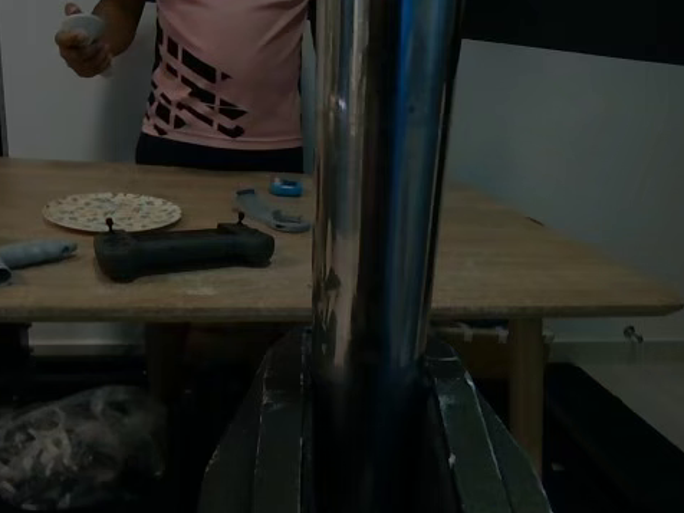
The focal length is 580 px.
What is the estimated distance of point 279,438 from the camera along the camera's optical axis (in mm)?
70

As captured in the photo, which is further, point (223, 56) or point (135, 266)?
point (223, 56)

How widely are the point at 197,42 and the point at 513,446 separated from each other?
1.01m

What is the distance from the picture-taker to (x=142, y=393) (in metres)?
1.17

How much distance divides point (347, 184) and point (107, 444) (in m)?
1.15

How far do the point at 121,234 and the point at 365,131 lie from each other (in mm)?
569

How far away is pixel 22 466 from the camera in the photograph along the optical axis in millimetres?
1025

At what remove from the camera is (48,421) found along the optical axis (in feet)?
3.56

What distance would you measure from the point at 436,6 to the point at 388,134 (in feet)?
0.05

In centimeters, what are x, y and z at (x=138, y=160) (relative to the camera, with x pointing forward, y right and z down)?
(105.7, -37.9, -17.9)

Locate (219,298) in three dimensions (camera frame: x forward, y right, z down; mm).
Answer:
(553, -120, 41)

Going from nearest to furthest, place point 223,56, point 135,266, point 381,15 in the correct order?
point 381,15, point 135,266, point 223,56

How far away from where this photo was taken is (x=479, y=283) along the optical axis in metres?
0.66

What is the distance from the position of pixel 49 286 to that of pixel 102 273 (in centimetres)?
5.3

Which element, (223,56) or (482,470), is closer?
(482,470)

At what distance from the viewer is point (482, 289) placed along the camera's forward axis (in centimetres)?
64.6

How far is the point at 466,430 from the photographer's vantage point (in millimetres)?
75

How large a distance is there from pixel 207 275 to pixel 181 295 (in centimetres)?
5.1

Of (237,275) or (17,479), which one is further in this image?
(17,479)

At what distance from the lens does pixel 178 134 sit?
3.339 feet

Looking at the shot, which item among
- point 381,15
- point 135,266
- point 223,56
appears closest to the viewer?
point 381,15

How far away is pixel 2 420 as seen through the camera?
3.594ft

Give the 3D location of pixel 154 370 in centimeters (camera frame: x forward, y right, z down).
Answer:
(119.7, -40.0, 24.2)
